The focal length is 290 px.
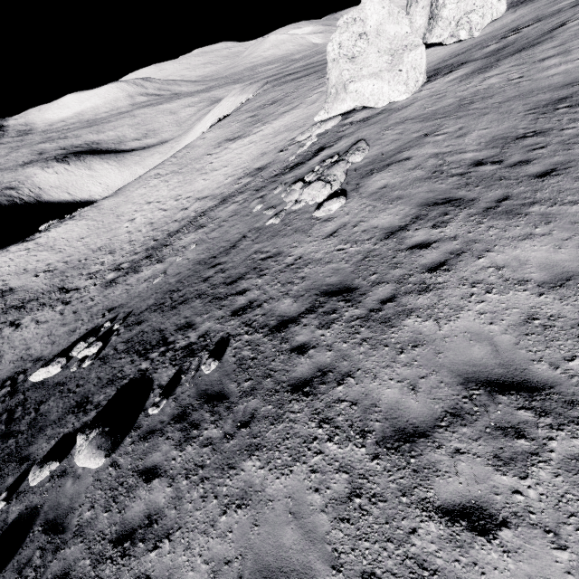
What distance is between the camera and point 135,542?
16.8 ft

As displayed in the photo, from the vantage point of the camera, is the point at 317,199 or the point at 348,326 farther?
the point at 317,199

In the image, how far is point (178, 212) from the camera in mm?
28000

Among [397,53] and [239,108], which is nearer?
[397,53]

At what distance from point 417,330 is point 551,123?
9.19 metres

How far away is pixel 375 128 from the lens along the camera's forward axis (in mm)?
15984

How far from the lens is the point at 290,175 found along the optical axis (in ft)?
60.7

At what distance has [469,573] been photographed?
3215 mm

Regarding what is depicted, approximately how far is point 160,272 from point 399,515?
17444 mm

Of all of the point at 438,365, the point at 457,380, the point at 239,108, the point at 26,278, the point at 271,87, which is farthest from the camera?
the point at 271,87

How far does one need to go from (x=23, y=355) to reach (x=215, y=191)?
18.3 meters

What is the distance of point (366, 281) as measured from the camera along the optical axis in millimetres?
7570

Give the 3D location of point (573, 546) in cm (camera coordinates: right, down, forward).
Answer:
(299, 271, 305)

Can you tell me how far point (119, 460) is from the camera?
272 inches

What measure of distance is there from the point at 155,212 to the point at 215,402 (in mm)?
29830

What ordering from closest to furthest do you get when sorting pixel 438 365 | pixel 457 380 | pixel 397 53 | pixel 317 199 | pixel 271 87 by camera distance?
pixel 457 380
pixel 438 365
pixel 317 199
pixel 397 53
pixel 271 87

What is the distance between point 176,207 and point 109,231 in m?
10.5

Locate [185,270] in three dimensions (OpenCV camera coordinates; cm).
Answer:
(-561, -105, 1569)

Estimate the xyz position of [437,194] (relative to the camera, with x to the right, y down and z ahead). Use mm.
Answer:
(4547, -2906, 8898)

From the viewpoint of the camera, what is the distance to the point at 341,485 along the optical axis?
14.3ft

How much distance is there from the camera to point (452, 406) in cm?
452

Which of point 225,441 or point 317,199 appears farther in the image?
point 317,199

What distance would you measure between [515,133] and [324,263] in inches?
310
